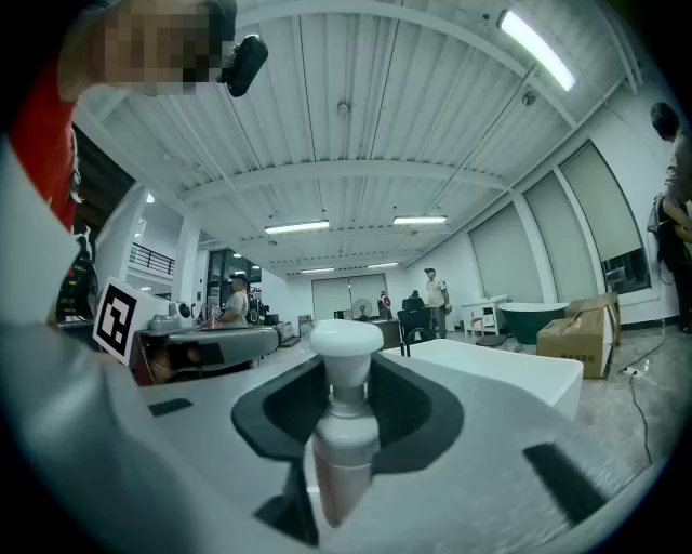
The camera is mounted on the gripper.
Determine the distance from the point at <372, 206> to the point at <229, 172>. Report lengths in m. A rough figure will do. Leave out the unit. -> 2.50
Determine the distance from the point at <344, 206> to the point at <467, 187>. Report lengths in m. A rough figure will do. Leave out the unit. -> 2.43
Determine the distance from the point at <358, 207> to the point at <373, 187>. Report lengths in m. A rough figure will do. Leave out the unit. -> 0.59
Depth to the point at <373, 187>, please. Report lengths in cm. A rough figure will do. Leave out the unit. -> 254
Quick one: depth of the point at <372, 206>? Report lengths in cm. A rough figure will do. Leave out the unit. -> 307
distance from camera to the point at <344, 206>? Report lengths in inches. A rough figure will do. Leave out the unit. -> 117
